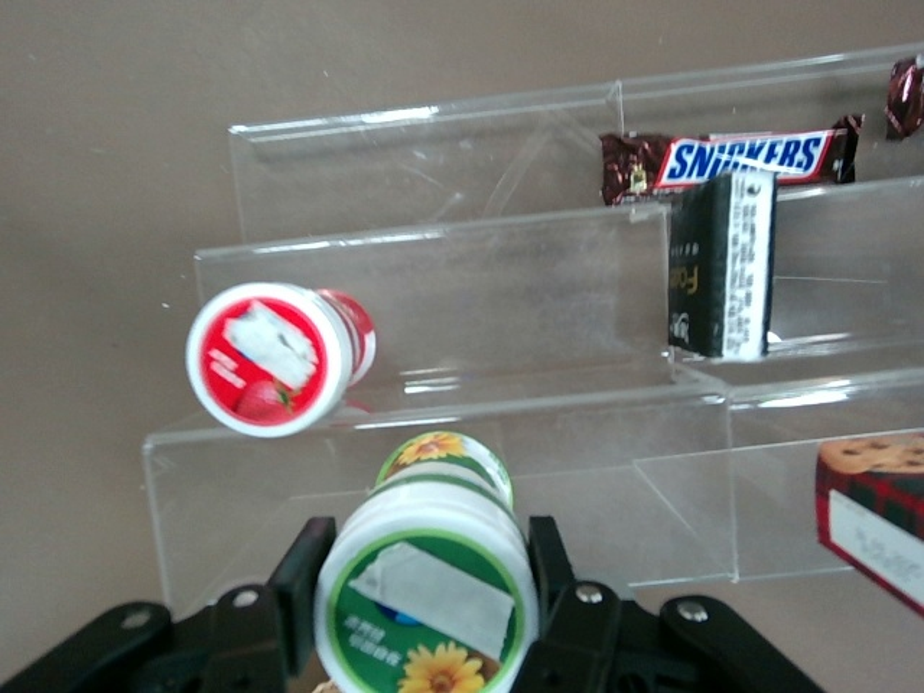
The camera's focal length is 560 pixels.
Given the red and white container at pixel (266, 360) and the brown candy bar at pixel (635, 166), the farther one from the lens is the brown candy bar.
